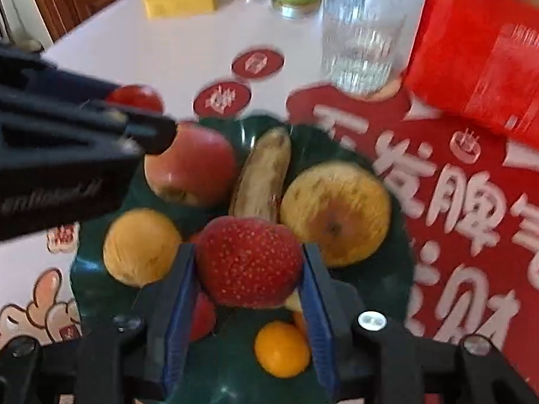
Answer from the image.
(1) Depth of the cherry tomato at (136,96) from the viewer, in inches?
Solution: I'd estimate 6.3 in.
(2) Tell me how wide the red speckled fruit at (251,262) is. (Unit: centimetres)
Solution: Best guess: 3.2 cm.
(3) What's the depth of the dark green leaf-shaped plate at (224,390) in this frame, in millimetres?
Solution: Estimated at 187 mm.
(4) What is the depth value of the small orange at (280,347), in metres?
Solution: 0.187 m from the camera.
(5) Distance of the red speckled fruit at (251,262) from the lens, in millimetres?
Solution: It's about 99 mm away.
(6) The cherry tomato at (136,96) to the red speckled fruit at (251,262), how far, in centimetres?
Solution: Roughly 10.0 cm in a straight line.
